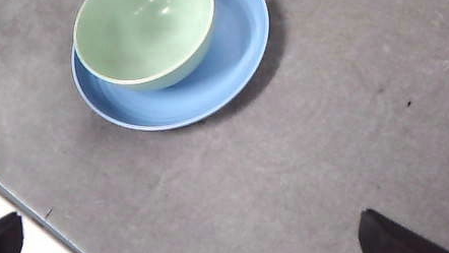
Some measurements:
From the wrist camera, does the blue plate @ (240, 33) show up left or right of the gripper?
Right
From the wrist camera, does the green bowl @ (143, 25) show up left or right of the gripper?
Left
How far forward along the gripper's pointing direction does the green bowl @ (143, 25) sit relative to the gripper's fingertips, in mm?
~384 millimeters
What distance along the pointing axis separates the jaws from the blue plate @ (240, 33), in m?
~0.337 meters
